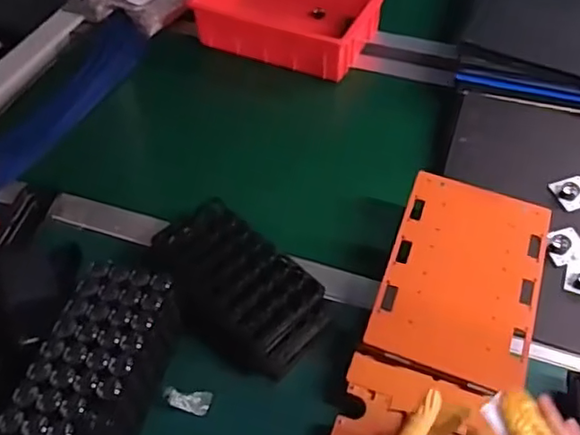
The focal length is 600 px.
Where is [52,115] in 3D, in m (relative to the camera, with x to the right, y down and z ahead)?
(-0.363, -0.159, 0.918)

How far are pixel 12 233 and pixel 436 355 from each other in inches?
20.81

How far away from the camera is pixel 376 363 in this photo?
24.20 inches

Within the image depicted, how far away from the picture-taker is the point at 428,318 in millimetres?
623

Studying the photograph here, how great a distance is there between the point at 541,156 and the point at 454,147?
0.120 metres

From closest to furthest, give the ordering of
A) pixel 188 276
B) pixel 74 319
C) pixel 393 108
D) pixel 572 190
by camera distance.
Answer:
pixel 74 319 → pixel 188 276 → pixel 572 190 → pixel 393 108

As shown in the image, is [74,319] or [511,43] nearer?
[74,319]

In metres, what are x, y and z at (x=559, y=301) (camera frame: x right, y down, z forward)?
(0.306, 0.093, 0.678)

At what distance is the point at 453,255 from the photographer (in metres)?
0.663

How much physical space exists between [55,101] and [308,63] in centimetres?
40.5

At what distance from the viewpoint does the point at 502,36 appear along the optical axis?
3.207 ft

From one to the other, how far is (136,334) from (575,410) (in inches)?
17.06

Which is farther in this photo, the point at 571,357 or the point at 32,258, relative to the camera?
the point at 32,258

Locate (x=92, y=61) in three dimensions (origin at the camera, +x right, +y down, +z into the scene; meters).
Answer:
(-0.332, -0.266, 1.001)

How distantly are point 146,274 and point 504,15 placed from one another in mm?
728

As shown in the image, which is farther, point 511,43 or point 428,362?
point 511,43

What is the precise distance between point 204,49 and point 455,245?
56.6cm

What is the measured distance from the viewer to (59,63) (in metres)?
1.027

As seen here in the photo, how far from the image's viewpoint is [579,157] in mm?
797

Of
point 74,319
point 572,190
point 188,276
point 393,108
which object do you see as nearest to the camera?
point 74,319

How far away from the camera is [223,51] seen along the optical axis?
0.997 metres

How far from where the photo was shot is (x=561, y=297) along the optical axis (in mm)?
680

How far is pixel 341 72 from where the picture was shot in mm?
937
